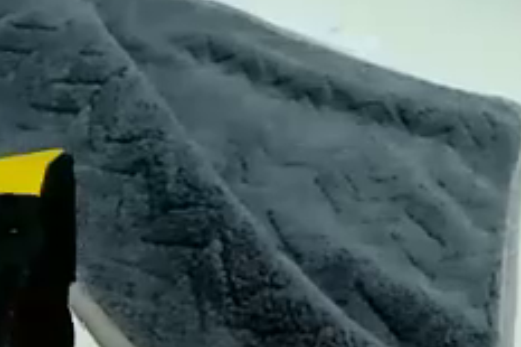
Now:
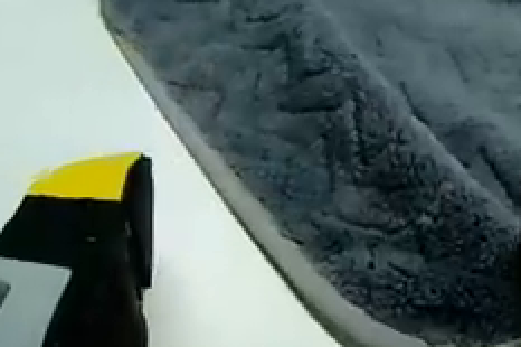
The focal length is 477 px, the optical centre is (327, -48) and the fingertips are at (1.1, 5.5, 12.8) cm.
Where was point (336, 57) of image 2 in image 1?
[201, 192]
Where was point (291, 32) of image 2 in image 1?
[152, 159]
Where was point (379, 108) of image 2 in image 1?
[247, 249]
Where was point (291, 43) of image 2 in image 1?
[152, 170]
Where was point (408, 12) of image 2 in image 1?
[275, 128]
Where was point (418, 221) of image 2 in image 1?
out of view
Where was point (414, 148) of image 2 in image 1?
[289, 293]
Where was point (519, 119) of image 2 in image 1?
[395, 250]
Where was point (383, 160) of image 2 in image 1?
[256, 303]
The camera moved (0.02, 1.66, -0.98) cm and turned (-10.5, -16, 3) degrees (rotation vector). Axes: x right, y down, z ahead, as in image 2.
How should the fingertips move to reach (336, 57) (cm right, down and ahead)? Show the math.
In image 1: (201, 192)
Lens distortion: too large to triangulate
Depth ≈ 18.5 cm
Right of the camera = (x - centre x) · depth / focal length = (336 - 327) · 18.5 / 477 = 0.3 cm
Down from the camera = (y - centre y) · depth / focal length = (57 - (-48)) · 18.5 / 477 = 4.1 cm
Offset = (right, down, depth) - fingertips = (0.3, 4.1, 18.5) - (1.1, 5.5, 12.8) = (-0.8, -1.4, 5.7) cm
Is that point where the fingertips would close? no
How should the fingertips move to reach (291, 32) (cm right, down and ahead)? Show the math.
In image 1: (152, 159)
Lens distortion: too large to triangulate
Depth ≈ 20.3 cm
Right of the camera = (x - centre x) · depth / focal length = (291 - 327) · 20.3 / 477 = -1.5 cm
Down from the camera = (y - centre y) · depth / focal length = (32 - (-48)) · 20.3 / 477 = 3.4 cm
Offset = (right, down, depth) - fingertips = (-1.5, 3.4, 20.3) - (1.1, 5.5, 12.8) = (-2.6, -2.1, 7.5) cm
Is that point where the fingertips would close? no
